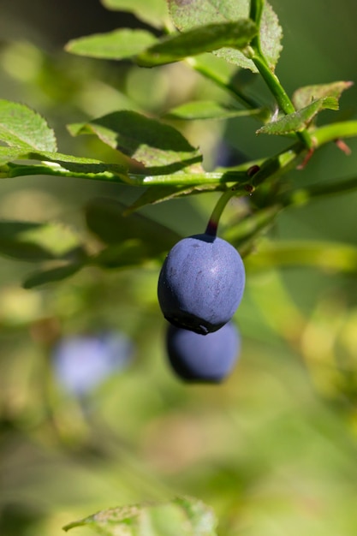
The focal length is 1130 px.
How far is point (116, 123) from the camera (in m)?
0.114
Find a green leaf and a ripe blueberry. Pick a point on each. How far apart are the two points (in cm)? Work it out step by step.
Green leaf: at (154, 519), depth ≈ 12.2 cm
Ripe blueberry: at (201, 283), depth ≈ 10.5 cm
Gap across the image ≈ 2.6 cm
Depth gap = 12.2 - 10.5 = 1.7 cm
Total distance = sqrt(gap across the image^2 + depth gap^2) = sqrt(2.6^2 + 1.7^2) = 3.1 cm
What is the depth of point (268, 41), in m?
0.103
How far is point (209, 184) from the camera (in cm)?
10.5
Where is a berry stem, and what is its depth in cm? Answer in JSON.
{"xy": [218, 212], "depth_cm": 10.9}
